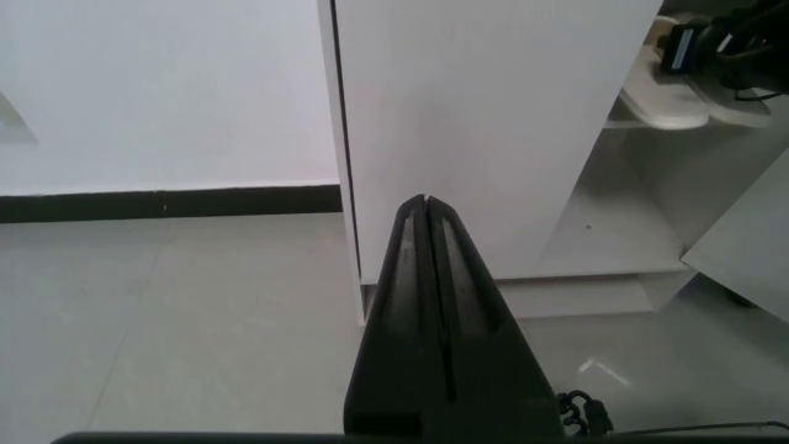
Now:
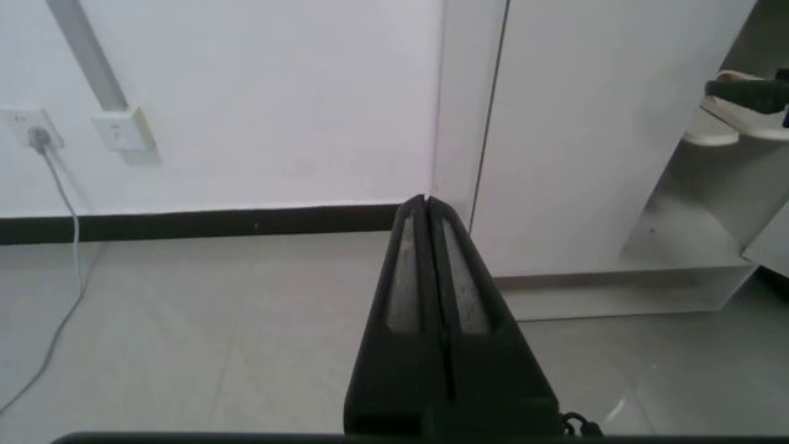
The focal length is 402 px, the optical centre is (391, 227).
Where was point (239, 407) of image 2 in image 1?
[111, 417]
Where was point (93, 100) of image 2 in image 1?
out of view
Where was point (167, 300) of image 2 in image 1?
[54, 291]
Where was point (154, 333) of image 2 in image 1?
[34, 329]
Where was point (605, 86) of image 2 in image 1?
[484, 64]
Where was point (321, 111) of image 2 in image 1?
[204, 80]
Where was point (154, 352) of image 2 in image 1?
[31, 351]
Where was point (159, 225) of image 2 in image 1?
[51, 206]
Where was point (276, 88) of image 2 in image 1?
[144, 52]
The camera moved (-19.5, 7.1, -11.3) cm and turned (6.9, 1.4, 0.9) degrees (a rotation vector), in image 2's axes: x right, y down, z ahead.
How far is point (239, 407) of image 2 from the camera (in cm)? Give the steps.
In image 1: (111, 417)
Lens distortion: small
Without the rotation = (111, 417) rotated by (-6.9, -1.4, -0.9) degrees = (79, 489)
Parallax in x = 79 - 239 = -160 px
Pixels from centre = 79 - 391 = -312 px
Depth = (focal length * move right - pixels from centre * move ahead) / parallax = (402 * (-19.5) - (-312) * (-11.3)) / (-160) = (-7839 - 3525.6) / (-160) = -11364.6 / (-160) = 71.0 cm
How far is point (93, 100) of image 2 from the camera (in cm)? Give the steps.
In image 1: out of view, so can't triangulate
Depth by eye ≈ 74.9 cm
